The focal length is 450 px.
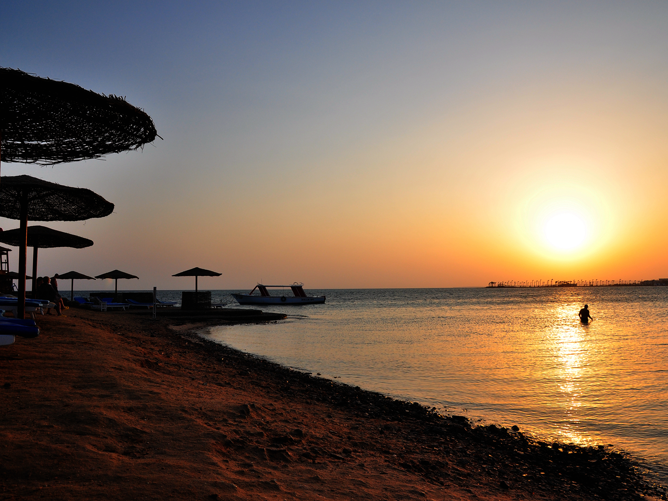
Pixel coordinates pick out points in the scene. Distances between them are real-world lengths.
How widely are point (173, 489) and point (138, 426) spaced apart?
52.9 inches

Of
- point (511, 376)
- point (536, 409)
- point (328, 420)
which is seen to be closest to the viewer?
point (328, 420)

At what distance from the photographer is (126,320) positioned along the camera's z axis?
2075 centimetres

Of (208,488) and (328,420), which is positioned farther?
(328,420)

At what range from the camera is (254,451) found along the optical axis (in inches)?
165

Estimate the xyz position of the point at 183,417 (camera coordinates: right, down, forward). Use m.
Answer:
(-1.54, 1.71, 4.67)

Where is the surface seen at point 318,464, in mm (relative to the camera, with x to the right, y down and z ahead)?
(-141, 1999, 4198)

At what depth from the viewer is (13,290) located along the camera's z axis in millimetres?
18592

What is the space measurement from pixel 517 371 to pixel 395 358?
12.4 ft

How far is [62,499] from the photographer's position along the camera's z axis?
2.79 metres

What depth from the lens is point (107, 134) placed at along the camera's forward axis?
228 inches

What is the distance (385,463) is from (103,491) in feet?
8.96

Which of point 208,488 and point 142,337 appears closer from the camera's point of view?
point 208,488

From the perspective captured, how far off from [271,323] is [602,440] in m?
24.3

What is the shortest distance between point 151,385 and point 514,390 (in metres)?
7.81

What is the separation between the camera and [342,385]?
10.0m

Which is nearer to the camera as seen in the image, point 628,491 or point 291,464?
point 291,464

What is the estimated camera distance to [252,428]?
4.87 metres

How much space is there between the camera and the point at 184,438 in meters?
4.08

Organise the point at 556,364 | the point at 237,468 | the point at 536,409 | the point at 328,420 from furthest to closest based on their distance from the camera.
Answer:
the point at 556,364
the point at 536,409
the point at 328,420
the point at 237,468

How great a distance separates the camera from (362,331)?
80.3 ft

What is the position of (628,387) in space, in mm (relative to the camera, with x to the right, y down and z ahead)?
(6947, 3248, 10375)

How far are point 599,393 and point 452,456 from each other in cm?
626
